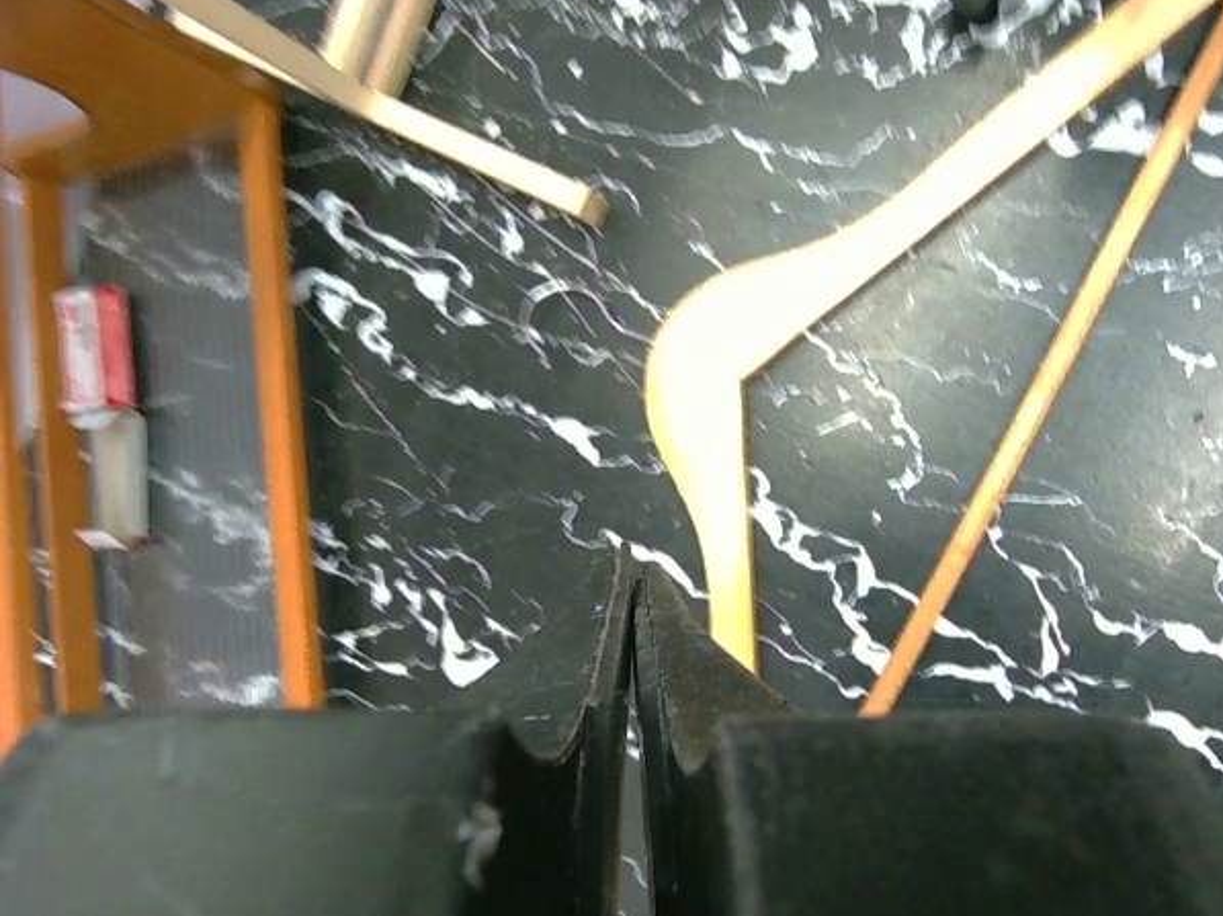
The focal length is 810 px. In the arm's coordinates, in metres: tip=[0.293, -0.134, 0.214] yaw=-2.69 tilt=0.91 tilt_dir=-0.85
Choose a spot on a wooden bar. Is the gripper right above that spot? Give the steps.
Wooden bar: at (261, 121)
Going straight down, the gripper lands at: (793, 519)
Offset right in the image ≈ -0.267 m
Offset up in the image ≈ 0.197 m
Image right, in the arm's axes = (cos(yaw), sin(yaw)) = (cos(-2.69), sin(-2.69)) = (-0.900, -0.436)
Image up, in the arm's axes = (-sin(yaw), cos(yaw)) = (0.436, -0.900)
Move = offset right × image right + offset up × image up = -0.267 × (-0.900, -0.436) + 0.197 × (0.436, -0.900) = (0.326, -0.061) m
Target = tip + move = (0.293, -0.134) + (0.326, -0.061) = (0.619, -0.195) m
Distance to move = √(0.326² + (-0.061)²) = 0.332 m
Lined up (within 0.02 m)? 0.332 ≥ 0.02, so no
